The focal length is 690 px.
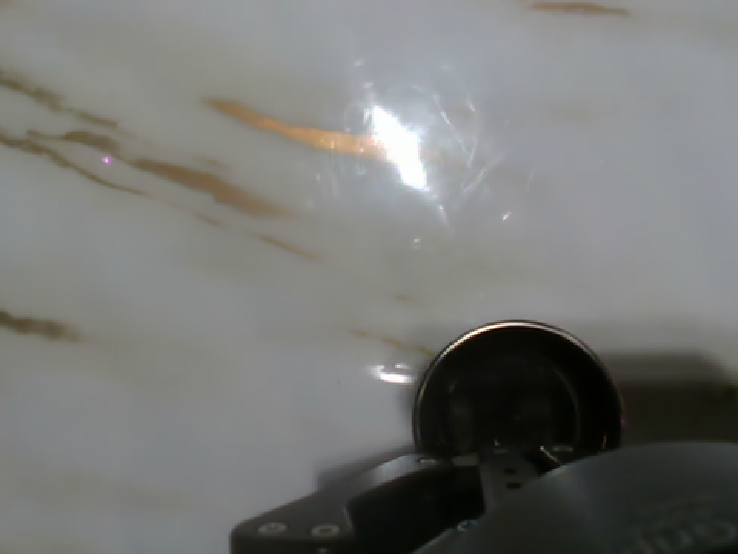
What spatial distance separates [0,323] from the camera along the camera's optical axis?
22.4 cm

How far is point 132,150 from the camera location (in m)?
0.219

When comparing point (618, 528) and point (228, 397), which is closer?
point (618, 528)

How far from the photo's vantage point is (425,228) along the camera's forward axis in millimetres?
213

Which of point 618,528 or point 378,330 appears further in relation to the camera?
point 378,330

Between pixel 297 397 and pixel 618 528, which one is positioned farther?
pixel 297 397

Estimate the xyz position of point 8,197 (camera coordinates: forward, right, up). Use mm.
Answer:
(222, -113, 25)

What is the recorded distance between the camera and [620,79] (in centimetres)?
20.8

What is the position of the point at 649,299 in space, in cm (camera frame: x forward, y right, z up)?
(20.9, 8.5, -0.7)

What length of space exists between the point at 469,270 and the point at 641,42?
0.085m

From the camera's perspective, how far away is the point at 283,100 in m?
0.215

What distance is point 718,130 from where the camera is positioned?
0.206 meters

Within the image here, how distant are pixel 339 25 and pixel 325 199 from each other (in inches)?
2.09

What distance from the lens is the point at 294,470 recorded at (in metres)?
0.218

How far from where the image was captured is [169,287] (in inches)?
8.64

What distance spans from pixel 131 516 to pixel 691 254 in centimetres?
19.1

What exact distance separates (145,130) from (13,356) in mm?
83

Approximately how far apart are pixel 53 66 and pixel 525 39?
0.146 metres

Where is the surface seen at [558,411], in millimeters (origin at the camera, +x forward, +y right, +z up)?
(202, 56, -39)

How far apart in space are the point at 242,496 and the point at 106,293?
0.251 feet

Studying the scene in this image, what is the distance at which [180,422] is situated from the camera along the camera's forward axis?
8.68 inches
